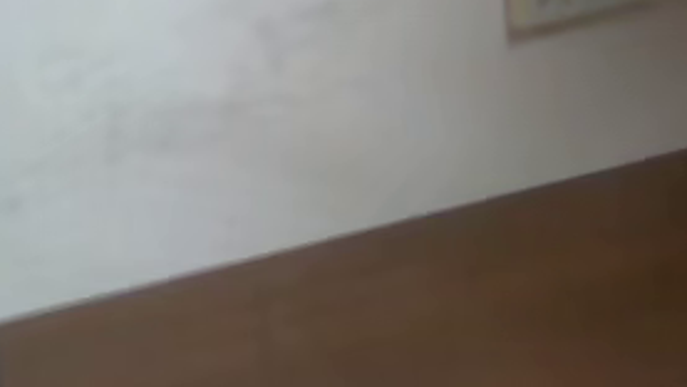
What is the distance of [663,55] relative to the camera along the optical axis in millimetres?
723

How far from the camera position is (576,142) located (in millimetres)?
729

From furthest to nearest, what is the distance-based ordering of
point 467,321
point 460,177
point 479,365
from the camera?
point 460,177, point 467,321, point 479,365

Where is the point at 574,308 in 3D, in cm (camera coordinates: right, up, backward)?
(14.2, -7.4, -56.1)

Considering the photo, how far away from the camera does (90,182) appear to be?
0.613 meters

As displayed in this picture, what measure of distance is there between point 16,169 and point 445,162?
0.350 meters

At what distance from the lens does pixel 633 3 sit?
0.697 metres

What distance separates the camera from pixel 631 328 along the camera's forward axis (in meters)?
0.535

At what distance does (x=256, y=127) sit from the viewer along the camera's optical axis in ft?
2.096

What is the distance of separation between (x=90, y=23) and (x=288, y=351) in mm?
276

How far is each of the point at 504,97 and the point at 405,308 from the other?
0.694 ft

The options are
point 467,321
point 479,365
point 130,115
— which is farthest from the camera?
point 130,115

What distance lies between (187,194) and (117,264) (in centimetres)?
8.3

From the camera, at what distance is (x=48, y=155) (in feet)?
1.953

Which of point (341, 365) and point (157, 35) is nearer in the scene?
point (341, 365)

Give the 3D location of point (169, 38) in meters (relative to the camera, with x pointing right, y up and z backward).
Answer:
(-0.131, 0.117, -0.593)

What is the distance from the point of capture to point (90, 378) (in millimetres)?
541

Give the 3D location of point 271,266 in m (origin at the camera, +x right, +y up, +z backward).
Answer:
(-0.061, -0.060, -0.661)

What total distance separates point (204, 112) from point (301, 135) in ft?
0.266

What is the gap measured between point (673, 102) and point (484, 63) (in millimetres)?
174

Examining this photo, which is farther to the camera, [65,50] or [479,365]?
[65,50]

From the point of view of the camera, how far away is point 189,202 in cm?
64.4
